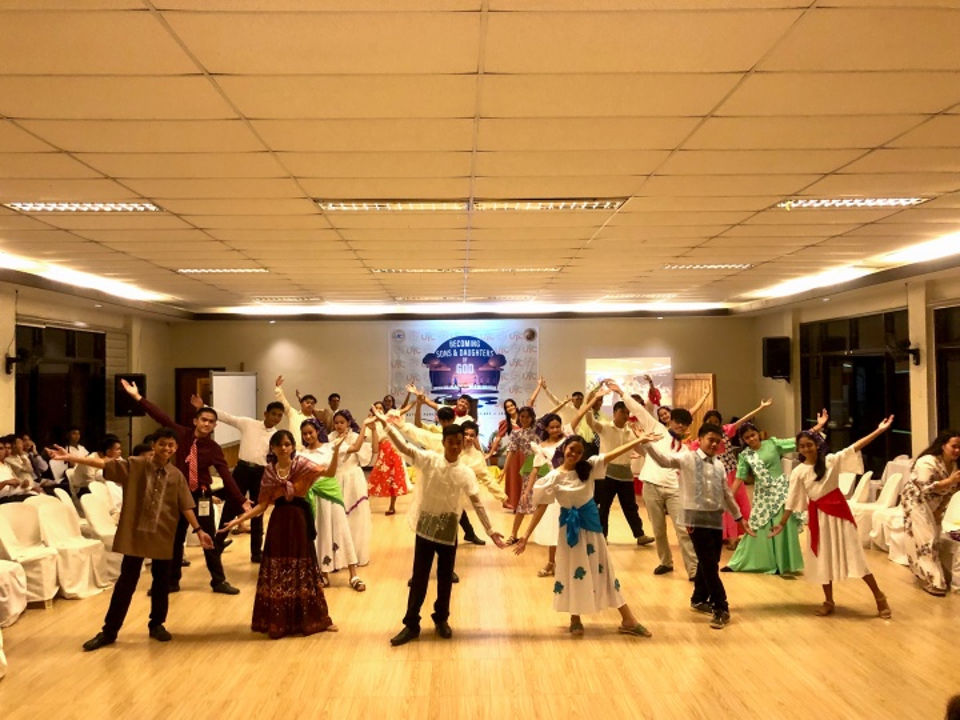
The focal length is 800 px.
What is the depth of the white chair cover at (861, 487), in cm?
874.2
